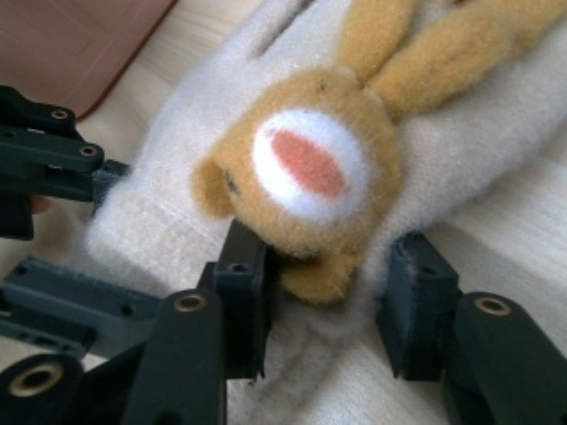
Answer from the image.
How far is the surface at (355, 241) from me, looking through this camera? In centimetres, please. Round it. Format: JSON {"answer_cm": 9}
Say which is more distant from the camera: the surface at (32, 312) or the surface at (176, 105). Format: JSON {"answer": "surface at (176, 105)"}
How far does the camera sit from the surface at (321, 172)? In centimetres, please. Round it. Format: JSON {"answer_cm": 9}
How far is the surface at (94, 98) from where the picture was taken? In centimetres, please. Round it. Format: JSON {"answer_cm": 20}
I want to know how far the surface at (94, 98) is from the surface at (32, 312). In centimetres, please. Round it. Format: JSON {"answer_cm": 14}
